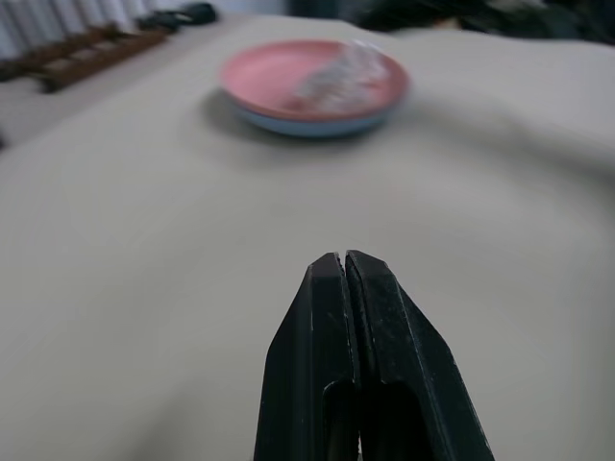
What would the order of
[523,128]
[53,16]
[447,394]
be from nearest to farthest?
[447,394]
[523,128]
[53,16]

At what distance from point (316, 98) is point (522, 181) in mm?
188

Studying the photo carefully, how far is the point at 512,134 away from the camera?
0.333 m

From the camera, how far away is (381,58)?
41.3cm

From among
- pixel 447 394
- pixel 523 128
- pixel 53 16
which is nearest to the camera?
pixel 447 394

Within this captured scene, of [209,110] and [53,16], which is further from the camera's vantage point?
[53,16]

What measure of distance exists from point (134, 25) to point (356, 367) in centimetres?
70.9

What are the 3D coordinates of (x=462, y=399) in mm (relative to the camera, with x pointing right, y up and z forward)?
(24, -26, 57)

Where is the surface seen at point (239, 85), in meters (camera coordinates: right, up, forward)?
(-0.070, 0.151, 0.392)

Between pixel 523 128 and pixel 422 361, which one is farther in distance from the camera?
pixel 523 128

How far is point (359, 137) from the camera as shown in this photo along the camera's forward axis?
0.337m

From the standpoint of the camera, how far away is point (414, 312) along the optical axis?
0.070 m

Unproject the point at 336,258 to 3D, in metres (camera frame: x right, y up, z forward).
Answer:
(0.007, -0.006, 0.087)

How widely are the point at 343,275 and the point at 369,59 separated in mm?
381

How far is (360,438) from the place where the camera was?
0.066 metres

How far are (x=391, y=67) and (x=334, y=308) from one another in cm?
39.0

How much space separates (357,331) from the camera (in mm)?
67

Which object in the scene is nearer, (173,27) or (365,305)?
(365,305)

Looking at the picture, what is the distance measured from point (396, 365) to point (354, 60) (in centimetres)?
37.9

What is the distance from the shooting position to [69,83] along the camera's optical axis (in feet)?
1.520

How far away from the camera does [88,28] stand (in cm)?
57.0

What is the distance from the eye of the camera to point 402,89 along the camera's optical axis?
36.3 cm

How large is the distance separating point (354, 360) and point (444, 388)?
0.57 inches
